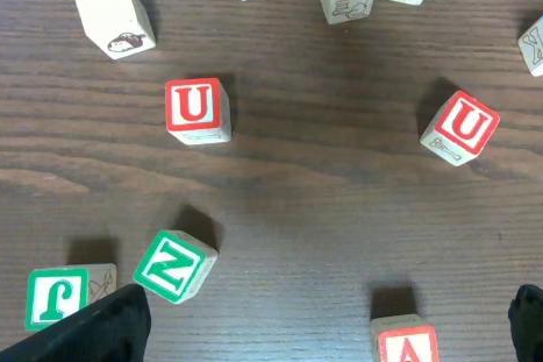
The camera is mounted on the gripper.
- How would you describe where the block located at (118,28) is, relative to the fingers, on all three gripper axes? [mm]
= left by 121, then up by 52, then forward by 163
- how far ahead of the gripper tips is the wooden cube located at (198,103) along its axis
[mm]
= 136
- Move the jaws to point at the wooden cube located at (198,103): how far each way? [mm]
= left by 71, then up by 15
